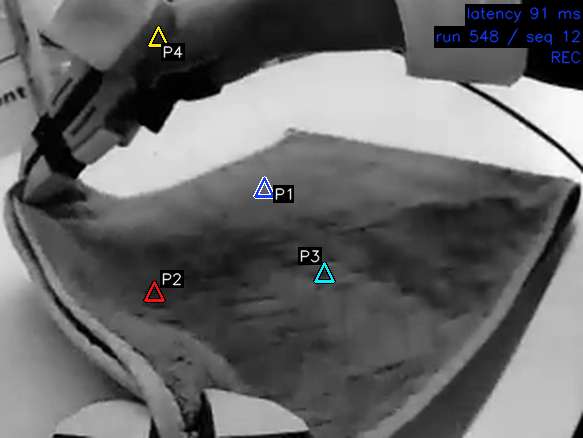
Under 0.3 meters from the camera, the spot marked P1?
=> no
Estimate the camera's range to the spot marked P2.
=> The spot marked P2 appears at a camera distance of 0.246 meters.
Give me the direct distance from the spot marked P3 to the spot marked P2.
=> Measured in 3D, the distance from the spot marked P3 to the spot marked P2 is 0.105 meters.
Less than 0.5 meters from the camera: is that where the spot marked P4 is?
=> yes
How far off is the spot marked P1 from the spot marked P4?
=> The real-world distance between the spot marked P4 and the spot marked P1 is approximately 0.170 meters.
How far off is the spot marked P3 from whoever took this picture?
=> Seen from the camera, the spot marked P3 lies at a depth of 0.249 meters.
